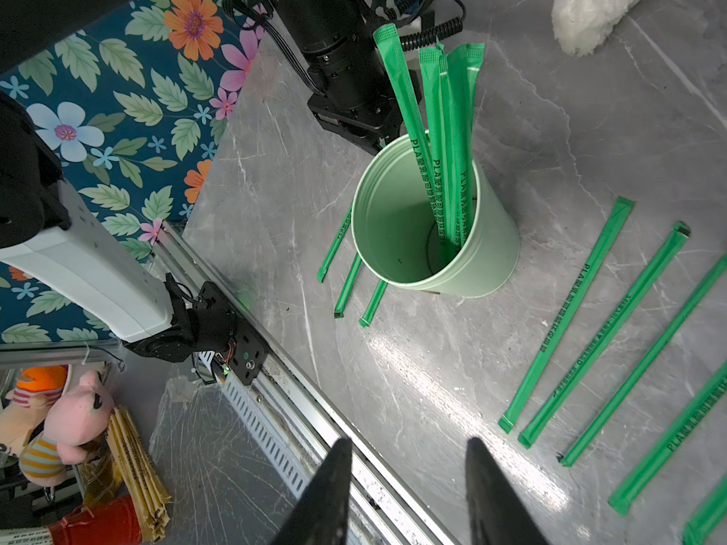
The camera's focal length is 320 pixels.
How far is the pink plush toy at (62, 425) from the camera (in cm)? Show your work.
Actual size ≈ 8.9 cm
Endpoints: (47, 415), (86, 442)
Size in the image = √((86 − 47)² + (442 − 415)²) = 47 px
Depth = focal length × actual size ÷ size in the image = 320 × 8.9 ÷ 47 = 60.6 cm
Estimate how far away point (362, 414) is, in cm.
40.4
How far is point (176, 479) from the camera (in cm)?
56.6
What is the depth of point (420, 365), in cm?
37.3
